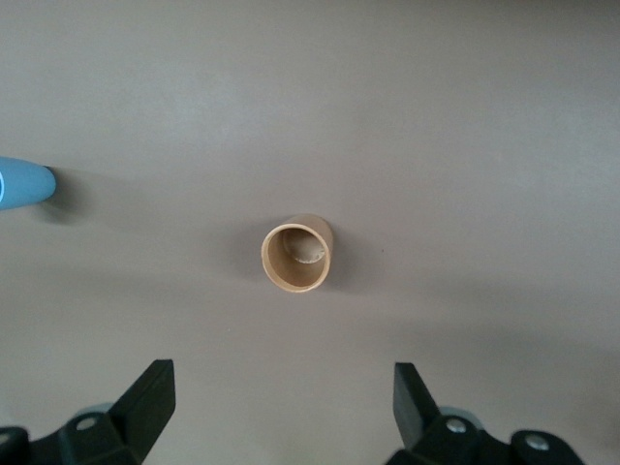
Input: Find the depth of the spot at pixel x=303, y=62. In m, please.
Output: 0.519 m
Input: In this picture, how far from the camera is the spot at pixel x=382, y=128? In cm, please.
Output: 52.3 cm
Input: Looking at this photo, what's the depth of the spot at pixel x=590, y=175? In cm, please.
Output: 50.8 cm
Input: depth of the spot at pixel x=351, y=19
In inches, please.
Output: 19.9 in
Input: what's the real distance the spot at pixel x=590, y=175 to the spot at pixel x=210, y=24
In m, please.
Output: 0.566 m
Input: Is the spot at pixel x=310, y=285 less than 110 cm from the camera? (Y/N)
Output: Y
